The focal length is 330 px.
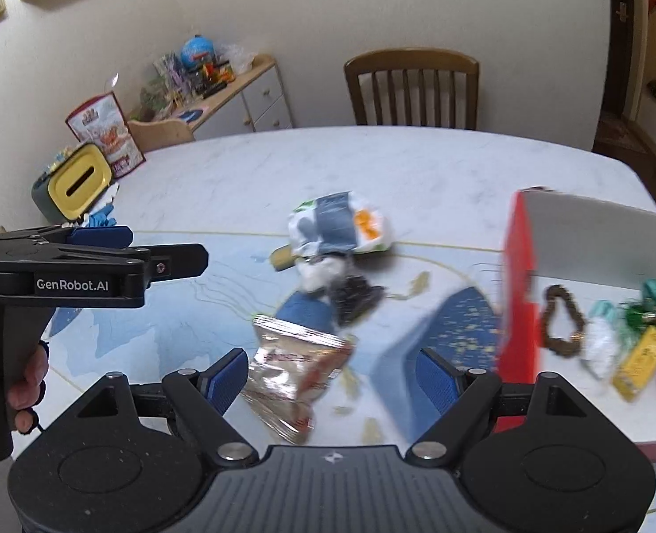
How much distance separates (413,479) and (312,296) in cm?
31.1

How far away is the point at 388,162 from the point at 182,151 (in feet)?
1.697

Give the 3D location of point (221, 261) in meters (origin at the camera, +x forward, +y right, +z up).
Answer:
(0.424, -0.141, 0.007)

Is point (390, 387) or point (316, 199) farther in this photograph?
point (316, 199)

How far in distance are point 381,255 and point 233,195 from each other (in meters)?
0.283

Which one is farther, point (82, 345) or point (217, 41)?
point (217, 41)

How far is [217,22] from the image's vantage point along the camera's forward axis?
0.996 meters

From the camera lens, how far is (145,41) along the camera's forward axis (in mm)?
846

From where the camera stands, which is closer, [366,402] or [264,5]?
[366,402]

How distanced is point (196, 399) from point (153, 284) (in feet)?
1.345

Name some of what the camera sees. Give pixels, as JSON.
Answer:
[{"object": "yellow packet", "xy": [639, 362]}]

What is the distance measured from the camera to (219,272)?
41.1 cm

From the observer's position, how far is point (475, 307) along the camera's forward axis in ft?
1.001

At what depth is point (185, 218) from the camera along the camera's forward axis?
0.514m

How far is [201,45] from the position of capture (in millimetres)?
995

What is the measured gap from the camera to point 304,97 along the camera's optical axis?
1.215 metres

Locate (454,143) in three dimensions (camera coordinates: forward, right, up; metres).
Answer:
(0.504, 0.213, 0.209)

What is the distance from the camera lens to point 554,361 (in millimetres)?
244
